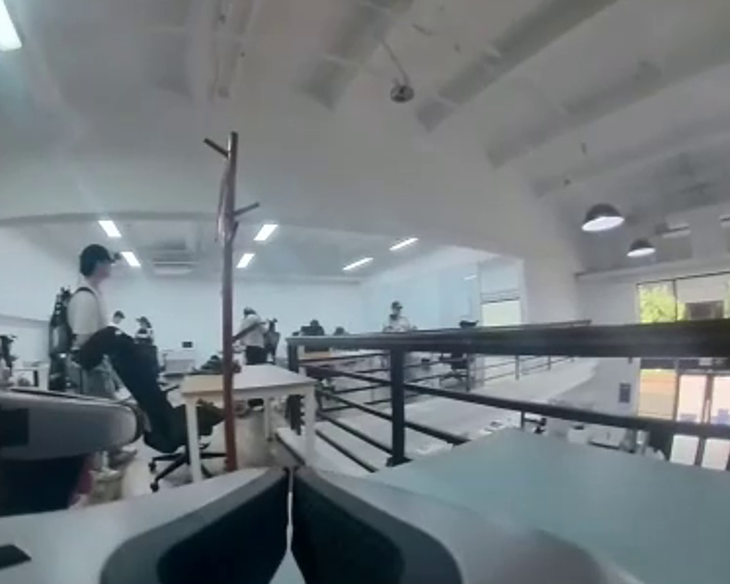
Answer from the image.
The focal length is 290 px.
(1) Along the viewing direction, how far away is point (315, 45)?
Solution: I'd estimate 2.42 metres.
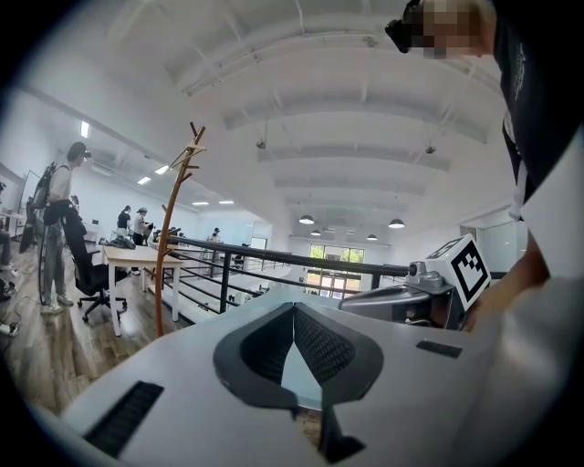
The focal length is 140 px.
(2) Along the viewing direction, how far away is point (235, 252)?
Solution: I'd estimate 1.42 metres.
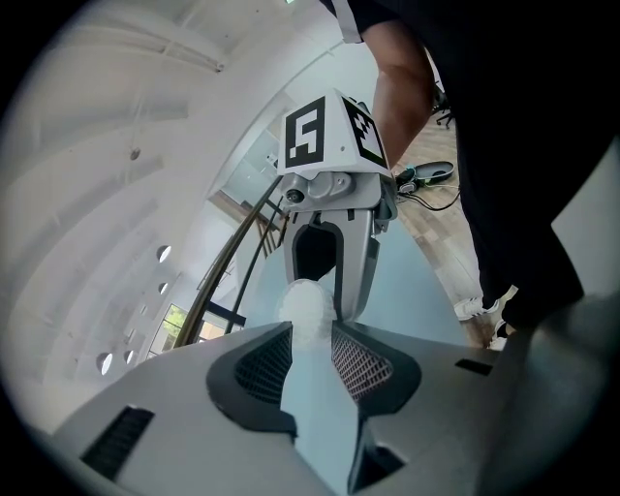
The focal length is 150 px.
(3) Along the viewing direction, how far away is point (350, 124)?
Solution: I'd estimate 0.08 metres.
